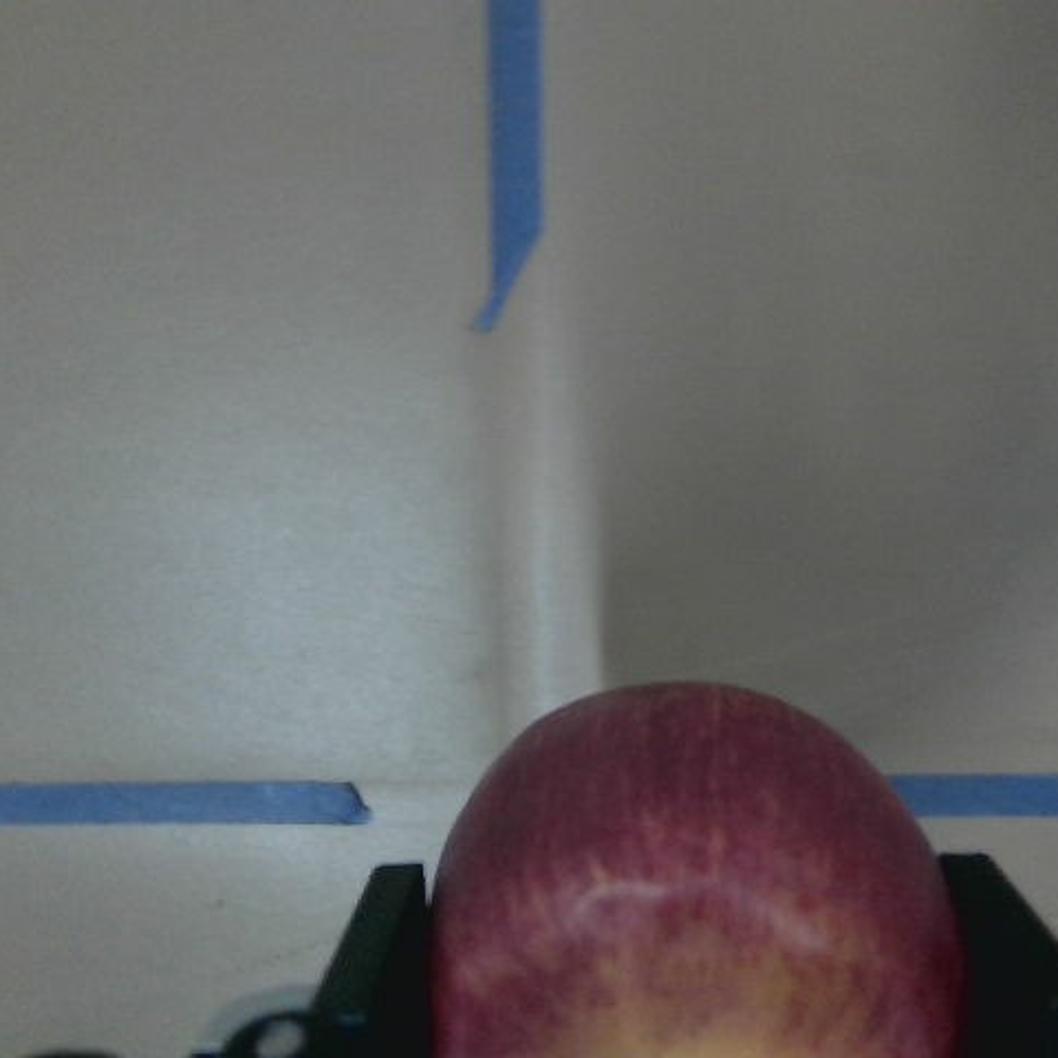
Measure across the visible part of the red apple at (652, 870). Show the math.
Physical size ≈ 6.9 cm
Opposite edges: (439, 870), (937, 870)
Apparent size = 937 - 439 = 498 px
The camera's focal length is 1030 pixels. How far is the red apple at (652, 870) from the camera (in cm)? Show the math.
Depth = focal length * physical size / apparent size = 1030 * 6.9 / 498 = 14.3 cm
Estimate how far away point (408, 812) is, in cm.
22.2
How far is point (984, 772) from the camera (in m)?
0.215
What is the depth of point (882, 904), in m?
0.132
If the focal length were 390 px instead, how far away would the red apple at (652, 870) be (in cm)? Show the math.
Depth = focal length * physical size / apparent size = 390 * 6.9 / 498 = 5.4 cm
